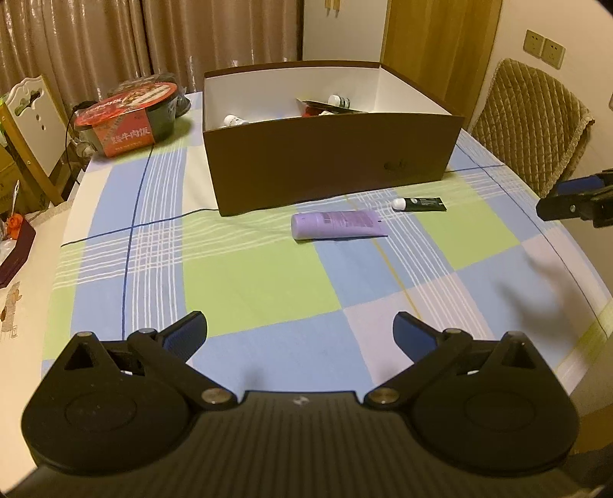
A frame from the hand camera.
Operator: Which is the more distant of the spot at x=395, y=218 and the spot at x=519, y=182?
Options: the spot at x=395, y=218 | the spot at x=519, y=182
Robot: the spot at x=519, y=182
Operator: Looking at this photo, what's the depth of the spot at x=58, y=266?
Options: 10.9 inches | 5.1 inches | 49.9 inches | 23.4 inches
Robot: 10.9 inches
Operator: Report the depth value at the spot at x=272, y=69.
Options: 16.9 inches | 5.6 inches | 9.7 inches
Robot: 16.9 inches
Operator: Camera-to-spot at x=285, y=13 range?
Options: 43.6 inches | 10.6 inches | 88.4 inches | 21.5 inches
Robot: 43.6 inches
